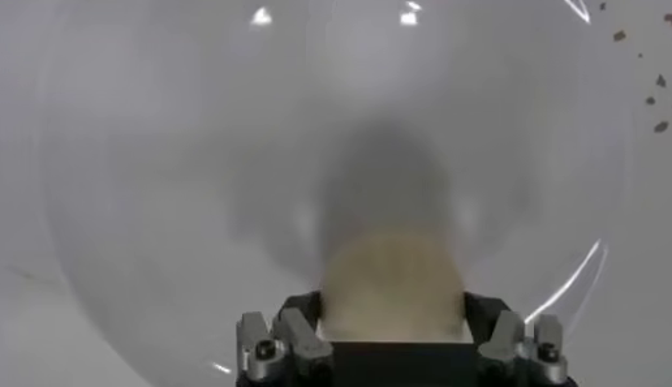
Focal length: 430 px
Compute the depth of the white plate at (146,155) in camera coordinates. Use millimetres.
In this image, the depth of the white plate at (146,155) is roughly 246 mm.

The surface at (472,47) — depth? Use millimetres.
The range from the camera to the surface at (472,47) is 250 mm.

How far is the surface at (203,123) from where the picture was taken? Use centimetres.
From the viewpoint of this photo, the surface at (203,123) is 24.8 cm away.

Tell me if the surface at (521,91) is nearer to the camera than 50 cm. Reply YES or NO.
YES

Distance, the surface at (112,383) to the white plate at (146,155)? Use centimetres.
The white plate at (146,155) lies at a distance from the surface at (112,383) of about 12.8 cm.

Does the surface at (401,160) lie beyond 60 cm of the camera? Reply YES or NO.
NO

